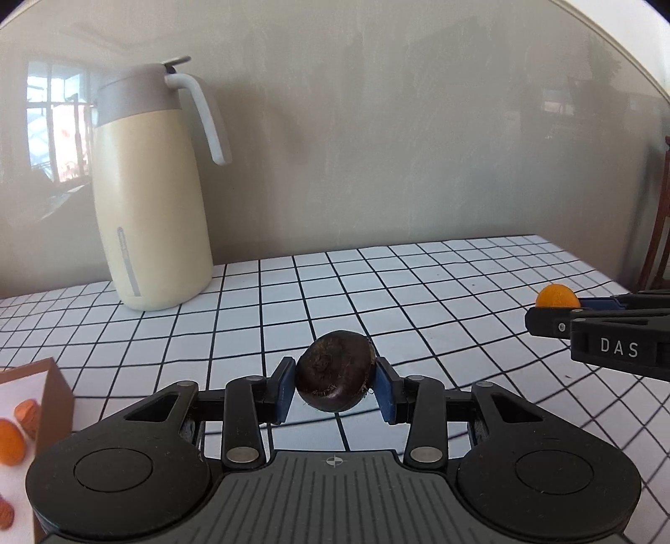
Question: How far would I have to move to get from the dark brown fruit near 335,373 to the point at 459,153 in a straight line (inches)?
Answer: ~18.0 inches

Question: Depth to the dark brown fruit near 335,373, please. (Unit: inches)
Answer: ~5.1 inches

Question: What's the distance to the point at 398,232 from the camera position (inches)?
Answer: ~19.4 inches

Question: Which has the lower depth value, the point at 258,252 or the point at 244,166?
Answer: The point at 244,166

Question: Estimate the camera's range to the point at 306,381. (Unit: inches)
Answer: ~5.2 inches

